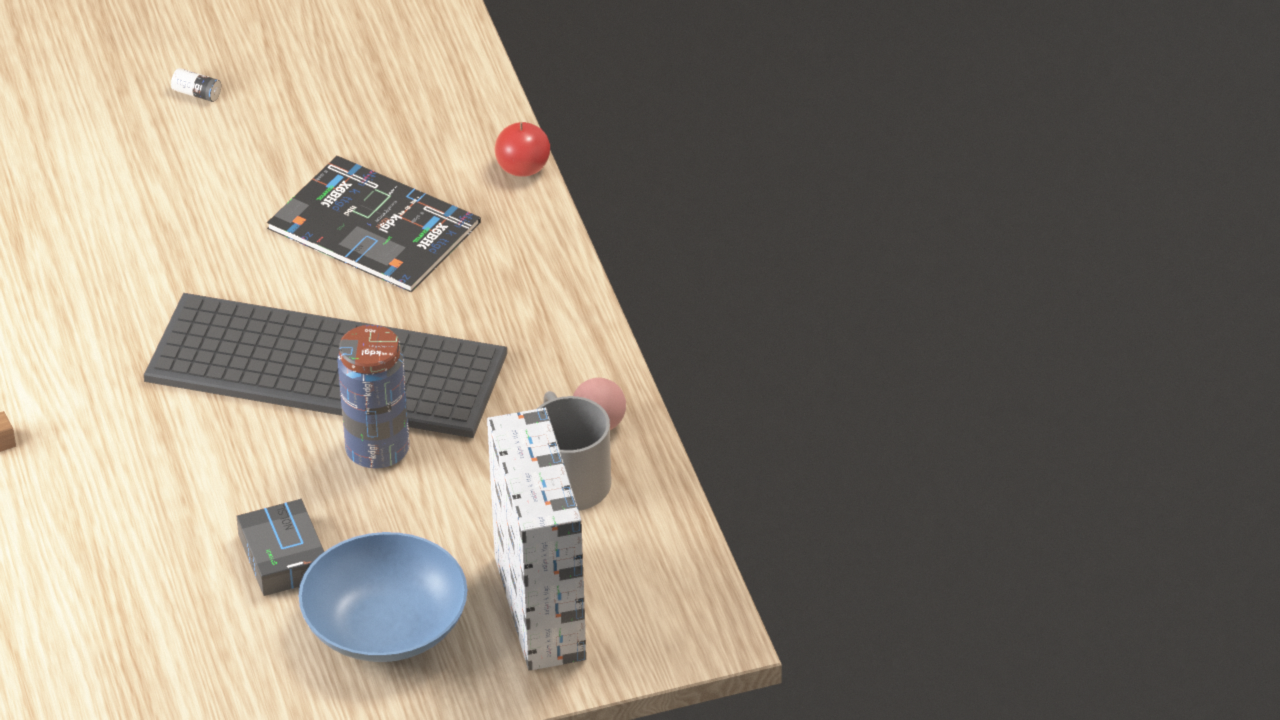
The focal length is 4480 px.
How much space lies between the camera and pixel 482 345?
4693 millimetres

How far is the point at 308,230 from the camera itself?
4833 millimetres

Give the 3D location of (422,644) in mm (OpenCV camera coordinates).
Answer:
(-211, 276, 4347)

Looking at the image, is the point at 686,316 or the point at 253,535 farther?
the point at 686,316

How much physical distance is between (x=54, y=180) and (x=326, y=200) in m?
0.306

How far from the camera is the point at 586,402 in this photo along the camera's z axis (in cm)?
453.2

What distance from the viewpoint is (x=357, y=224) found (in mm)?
4839

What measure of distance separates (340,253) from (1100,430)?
1.179 metres

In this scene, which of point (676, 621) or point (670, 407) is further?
point (670, 407)

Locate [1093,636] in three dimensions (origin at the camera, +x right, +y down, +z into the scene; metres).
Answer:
(0.537, 0.327, 5.300)

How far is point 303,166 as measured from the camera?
492.4 cm

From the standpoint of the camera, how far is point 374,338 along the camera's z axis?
4506mm

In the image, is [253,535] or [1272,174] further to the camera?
[1272,174]

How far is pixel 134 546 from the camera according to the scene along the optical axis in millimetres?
4509

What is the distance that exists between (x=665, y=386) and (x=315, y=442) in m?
1.071

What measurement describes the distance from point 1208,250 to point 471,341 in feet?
4.669

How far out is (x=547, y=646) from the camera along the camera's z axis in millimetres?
4360

